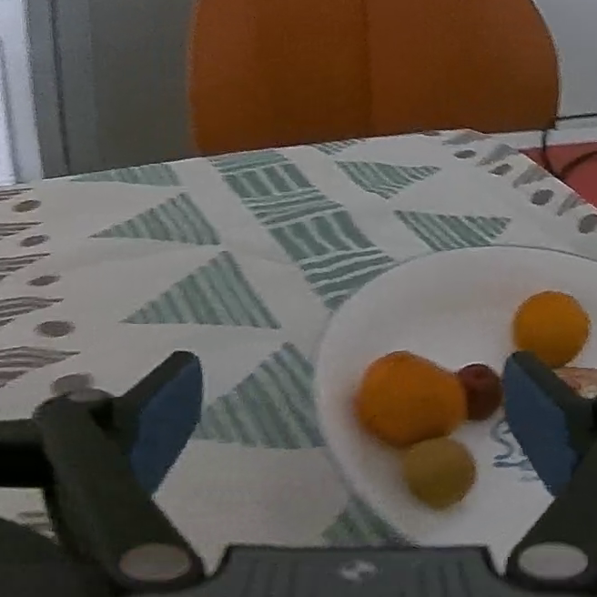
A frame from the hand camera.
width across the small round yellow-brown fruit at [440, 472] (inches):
1.0
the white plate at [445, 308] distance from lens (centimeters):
32.6
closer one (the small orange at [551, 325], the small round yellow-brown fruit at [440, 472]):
small round yellow-brown fruit
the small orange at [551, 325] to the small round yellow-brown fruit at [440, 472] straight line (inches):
4.0
